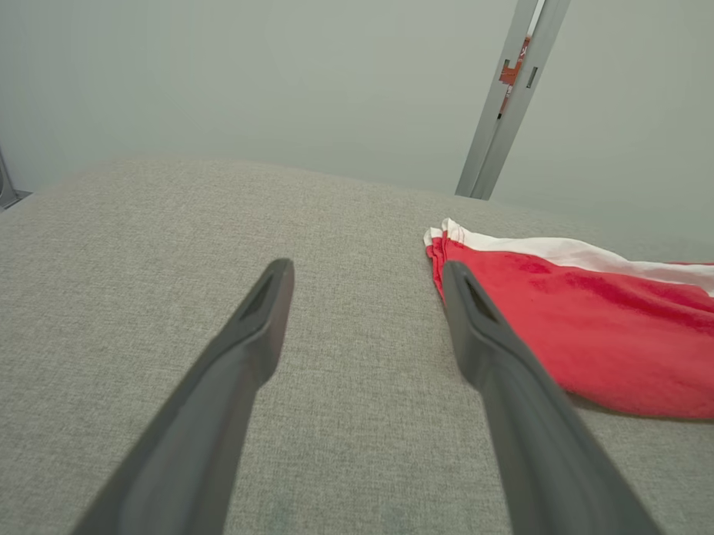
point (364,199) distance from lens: 394 millimetres
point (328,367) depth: 217 millimetres
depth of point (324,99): 676 millimetres
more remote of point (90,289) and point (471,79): Point (471,79)
